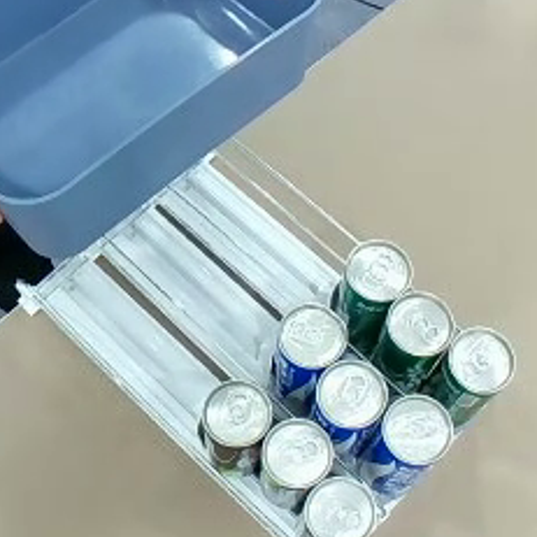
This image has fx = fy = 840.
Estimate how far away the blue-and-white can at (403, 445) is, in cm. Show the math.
Real size ≈ 4.7 cm
Opposite edges: (381, 423), (427, 469)
Apparent size = √((427 - 381)² + (469 - 423)²) = 65 px
Distance from the camera = focal length · real size / apparent size = 840 · 4.7 / 65 = 60.7 cm
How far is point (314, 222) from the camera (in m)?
0.802
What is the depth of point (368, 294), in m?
0.543
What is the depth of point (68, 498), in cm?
71.7
